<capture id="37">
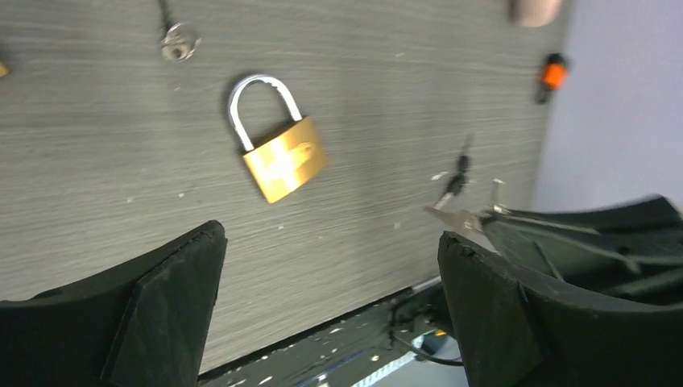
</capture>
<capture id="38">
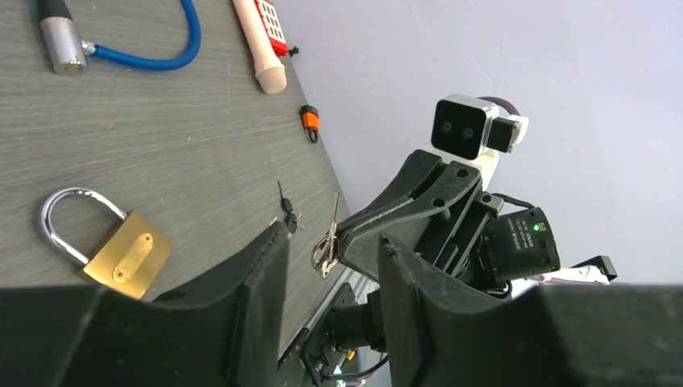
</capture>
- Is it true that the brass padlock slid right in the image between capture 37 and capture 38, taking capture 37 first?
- No
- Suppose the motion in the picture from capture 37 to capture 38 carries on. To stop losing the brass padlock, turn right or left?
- Left
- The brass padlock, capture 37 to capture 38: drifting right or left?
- Left
